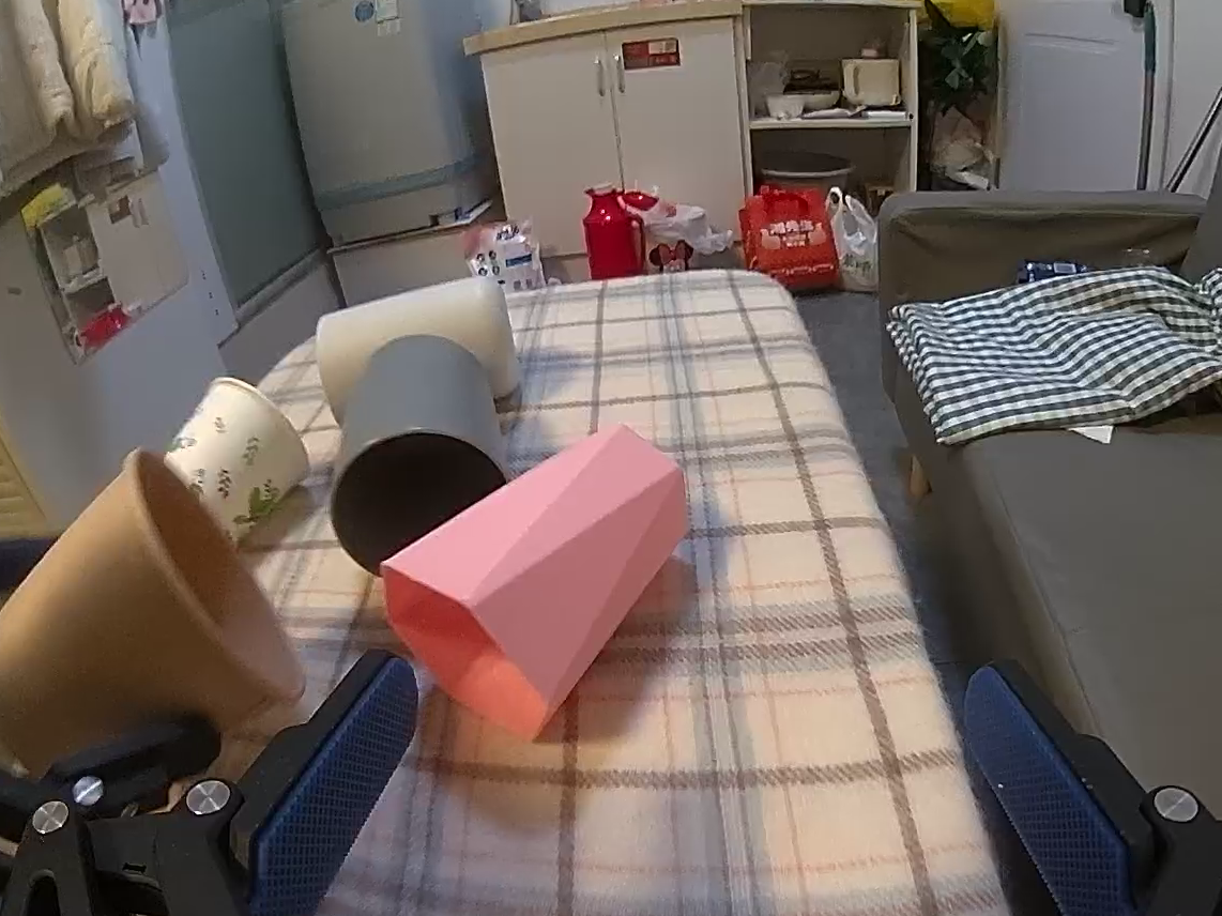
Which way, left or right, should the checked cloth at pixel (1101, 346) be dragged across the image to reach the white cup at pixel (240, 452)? left
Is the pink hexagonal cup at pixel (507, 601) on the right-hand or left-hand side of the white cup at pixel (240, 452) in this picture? right
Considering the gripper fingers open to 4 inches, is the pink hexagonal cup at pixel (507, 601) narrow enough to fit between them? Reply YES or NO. YES
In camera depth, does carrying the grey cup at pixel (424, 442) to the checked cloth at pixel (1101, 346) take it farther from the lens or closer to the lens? farther
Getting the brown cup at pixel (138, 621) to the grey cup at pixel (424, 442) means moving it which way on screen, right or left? right
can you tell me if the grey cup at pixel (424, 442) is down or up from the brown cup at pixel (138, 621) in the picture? up
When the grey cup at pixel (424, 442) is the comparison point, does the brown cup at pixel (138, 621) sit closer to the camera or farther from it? closer
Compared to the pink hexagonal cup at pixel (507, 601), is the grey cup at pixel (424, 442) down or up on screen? up
